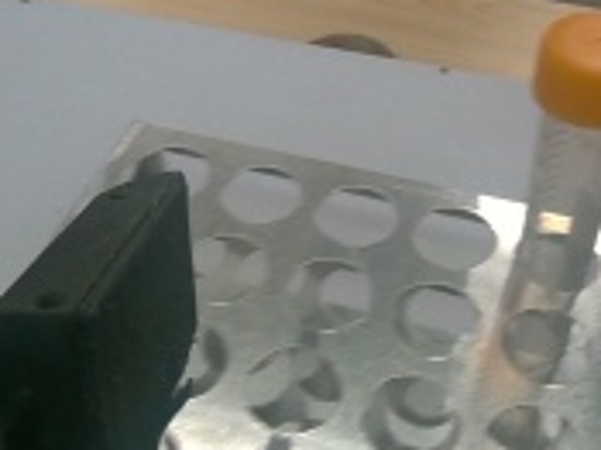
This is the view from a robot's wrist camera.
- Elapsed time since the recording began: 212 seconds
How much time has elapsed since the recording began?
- 212 seconds
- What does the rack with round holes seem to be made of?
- Shiny metal
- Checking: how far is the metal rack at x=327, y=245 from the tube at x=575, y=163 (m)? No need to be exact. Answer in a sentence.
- The vector from the metal rack at x=327, y=245 to the tube at x=575, y=163 has a length of 0.06 m.
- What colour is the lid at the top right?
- Orange
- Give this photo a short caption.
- Capped tube by a holed rack
